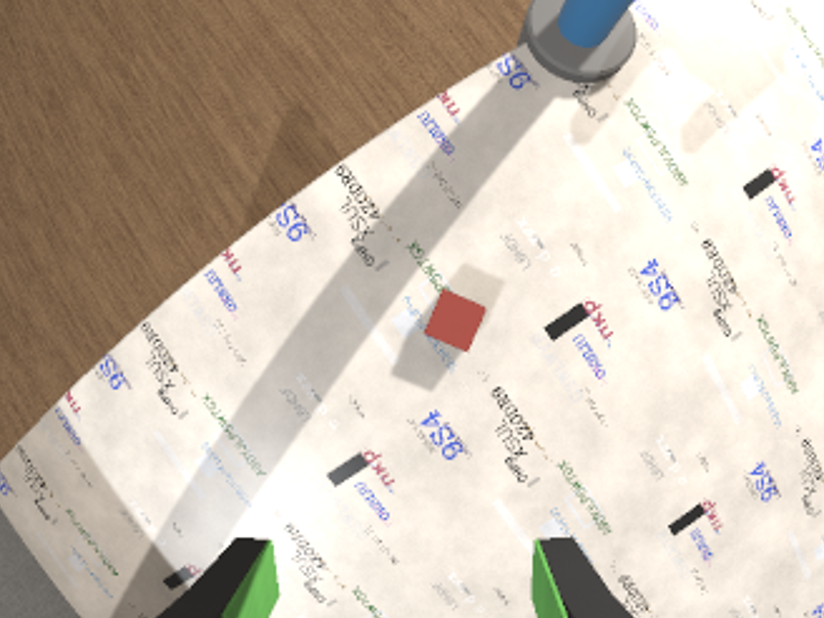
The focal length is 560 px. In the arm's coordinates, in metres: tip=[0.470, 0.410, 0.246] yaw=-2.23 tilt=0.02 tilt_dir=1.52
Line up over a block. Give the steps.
Block: at (455, 320)
Where the gripper would land: (430, 374)
Gap right in the image ≈ 0.019 m
Gap up in the image ≈ 0.045 m
Image right, in the arm's axes = (cos(yaw), sin(yaw)) = (cos(-2.23), sin(-2.23)) = (-0.612, -0.790)
Image up, in the arm's axes = (-sin(yaw), cos(yaw)) = (0.790, -0.612)
Move = gap right × image right + gap up × image up = 0.019 × (-0.612, -0.790) + 0.045 × (0.790, -0.612) = (0.024, -0.043) m
Target = tip + move = (0.470, 0.410) + (0.024, -0.043) = (0.494, 0.367) m
Distance to move = √(0.024² + (-0.043)²) = 0.049 m
Lined up already (within 0.02 m)? 0.049 ≥ 0.02, so no
